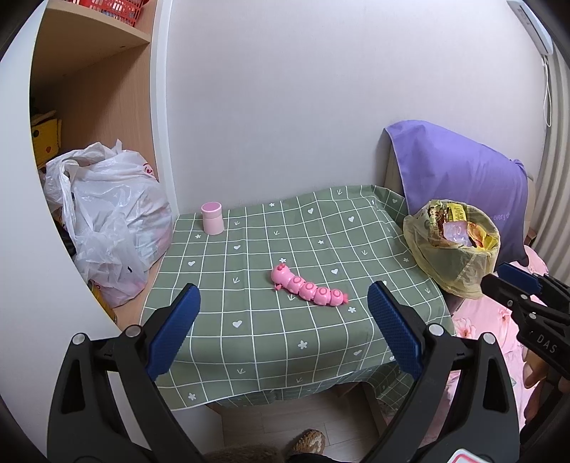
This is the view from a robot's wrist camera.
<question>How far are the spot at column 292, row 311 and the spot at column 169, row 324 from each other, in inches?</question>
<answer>11.8</answer>
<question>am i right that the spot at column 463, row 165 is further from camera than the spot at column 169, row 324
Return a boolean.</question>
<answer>true</answer>
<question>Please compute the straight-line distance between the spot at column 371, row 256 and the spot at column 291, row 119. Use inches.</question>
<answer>15.1</answer>
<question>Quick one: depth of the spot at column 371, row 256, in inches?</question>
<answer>18.8</answer>
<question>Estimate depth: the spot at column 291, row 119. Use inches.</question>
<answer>19.7</answer>
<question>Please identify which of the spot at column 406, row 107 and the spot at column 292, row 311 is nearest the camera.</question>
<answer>spot at column 292, row 311</answer>
